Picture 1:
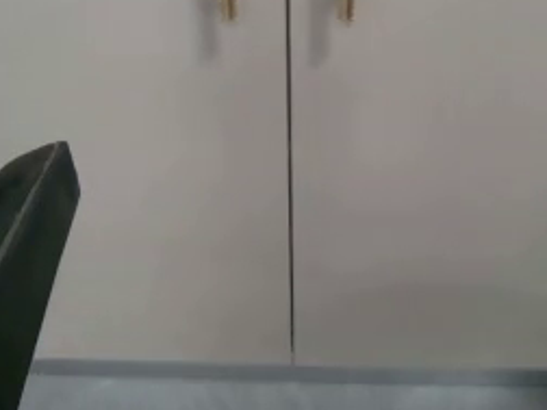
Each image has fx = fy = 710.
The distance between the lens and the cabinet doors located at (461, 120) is 56.2 cm.
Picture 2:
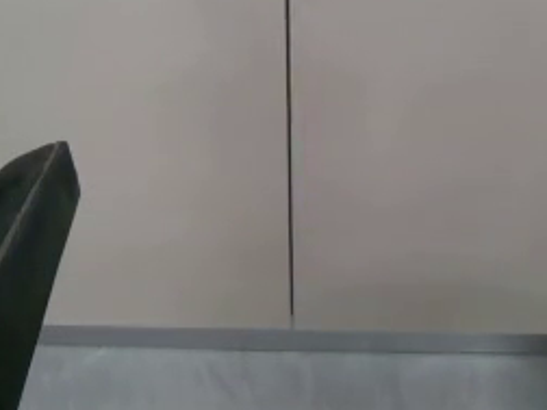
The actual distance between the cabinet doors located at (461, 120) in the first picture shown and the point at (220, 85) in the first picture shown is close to 19.5 cm.
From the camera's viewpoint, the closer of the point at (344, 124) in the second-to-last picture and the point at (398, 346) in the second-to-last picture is the point at (344, 124) in the second-to-last picture.
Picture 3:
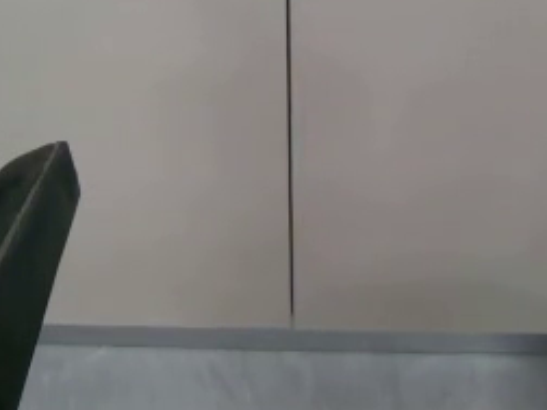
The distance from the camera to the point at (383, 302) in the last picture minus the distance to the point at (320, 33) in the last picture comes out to 20.9 cm.
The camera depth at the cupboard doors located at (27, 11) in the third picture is 50.4 cm.
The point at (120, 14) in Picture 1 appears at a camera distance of 50.2 cm.
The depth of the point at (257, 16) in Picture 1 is 50.2 cm.
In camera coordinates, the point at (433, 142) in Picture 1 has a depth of 57.8 cm.
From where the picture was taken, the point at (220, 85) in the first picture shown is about 54.3 cm away.
